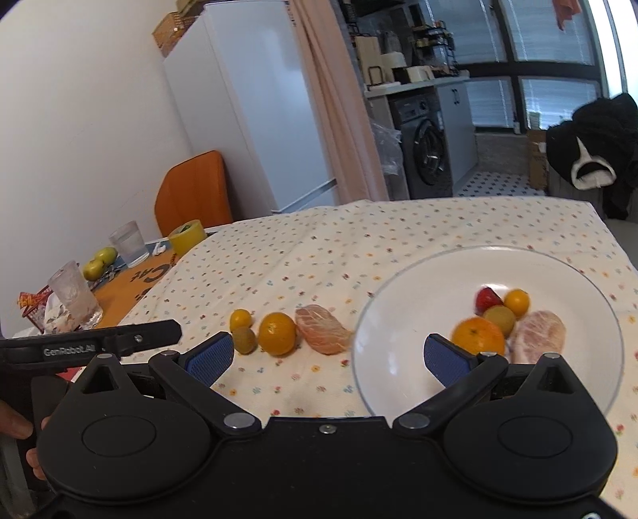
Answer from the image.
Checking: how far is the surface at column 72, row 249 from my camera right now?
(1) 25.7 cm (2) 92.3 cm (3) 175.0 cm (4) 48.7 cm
(2) 92.3 cm
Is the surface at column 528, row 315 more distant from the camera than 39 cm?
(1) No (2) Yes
(1) No
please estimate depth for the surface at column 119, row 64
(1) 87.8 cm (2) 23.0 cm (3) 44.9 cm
(1) 87.8 cm
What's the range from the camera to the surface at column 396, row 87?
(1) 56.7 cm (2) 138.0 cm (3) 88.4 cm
(2) 138.0 cm
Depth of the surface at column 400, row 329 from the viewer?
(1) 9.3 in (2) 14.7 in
(1) 9.3 in
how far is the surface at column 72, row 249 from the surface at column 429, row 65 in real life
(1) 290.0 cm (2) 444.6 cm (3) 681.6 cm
(1) 290.0 cm
